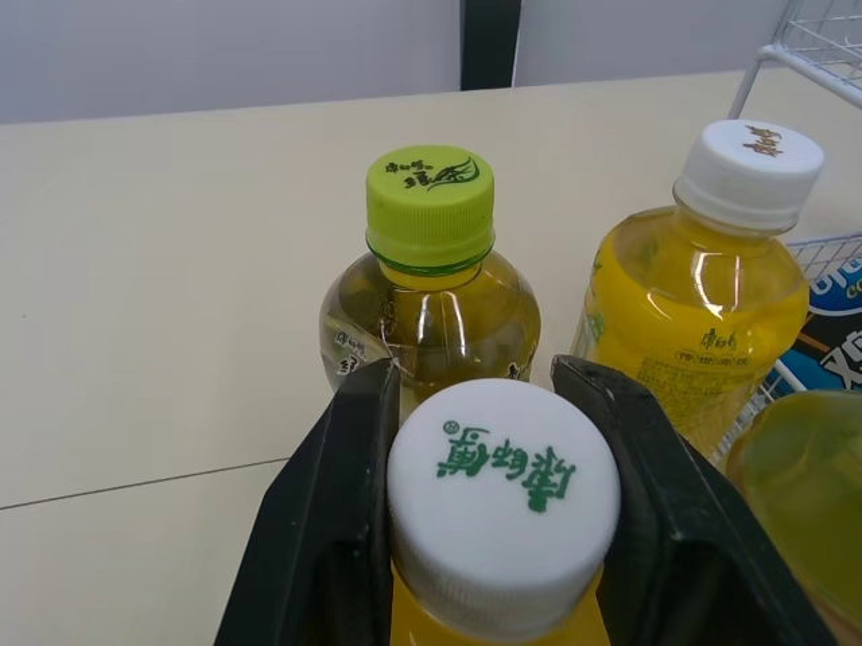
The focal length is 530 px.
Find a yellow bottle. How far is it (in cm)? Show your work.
Location: (501, 501)
Endpoints: (389, 512), (618, 512)
Span in the image = 618 - 389 = 229 px
Real span ≈ 2.9 cm
Depth = focal length * real span / span in the image = 530 * 2.9 / 229 = 6.7 cm
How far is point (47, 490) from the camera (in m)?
0.23
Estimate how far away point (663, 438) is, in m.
0.07
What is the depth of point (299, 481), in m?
0.07
